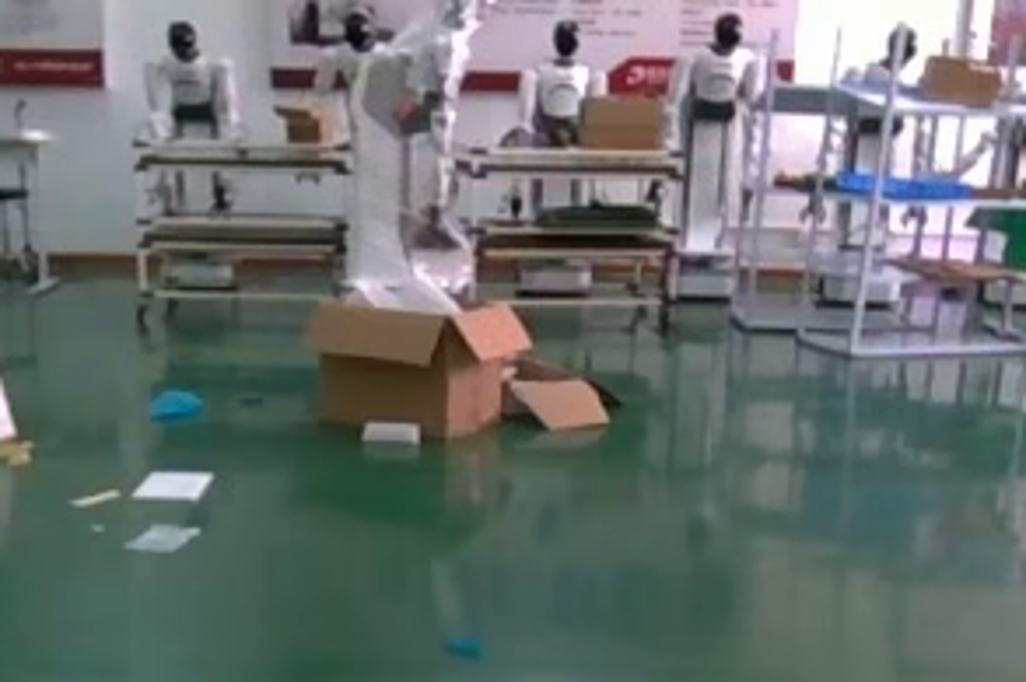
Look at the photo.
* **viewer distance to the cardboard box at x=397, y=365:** 4.6 metres
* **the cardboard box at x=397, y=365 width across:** 0.4 metres
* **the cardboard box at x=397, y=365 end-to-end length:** 0.6 metres
